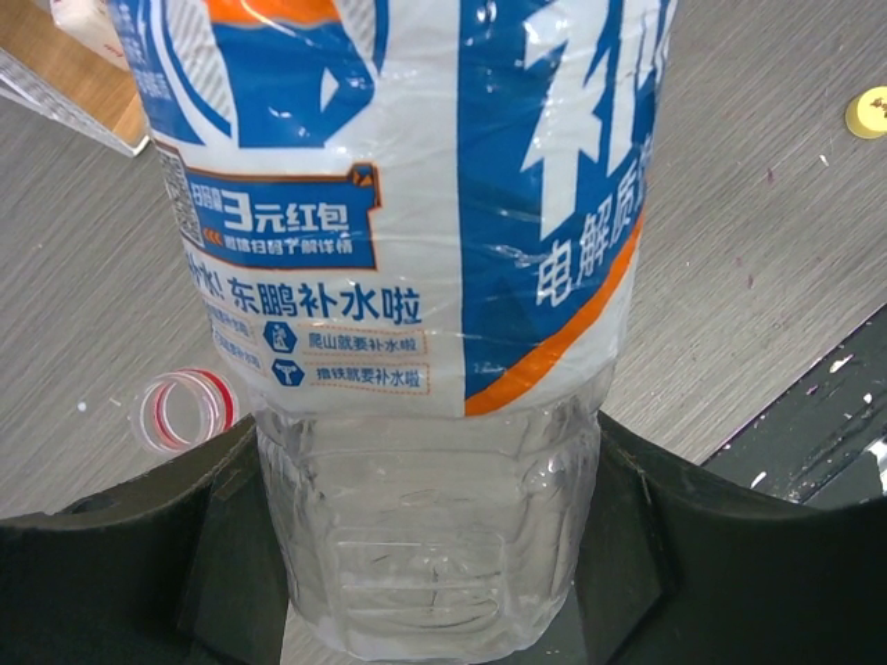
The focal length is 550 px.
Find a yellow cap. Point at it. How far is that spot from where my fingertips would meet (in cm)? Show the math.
Where the fingertips would meet: at (432, 402), depth ≈ 14.9 cm
Yellow cap: at (866, 111), depth ≈ 34.8 cm
Forward = object depth − fingertip depth = 34.8 − 14.9 = 19.9 cm
Right of the fingertips ≈ 27.6 cm
Down from the fingertips ≈ -16.3 cm
Straight-line distance = √(forward² + right² + down²) = √(19.9² + 27.6² + (-16.3)²) = 37.7 cm
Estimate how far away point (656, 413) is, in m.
0.38
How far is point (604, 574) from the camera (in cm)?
10.0
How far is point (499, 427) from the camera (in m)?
0.08
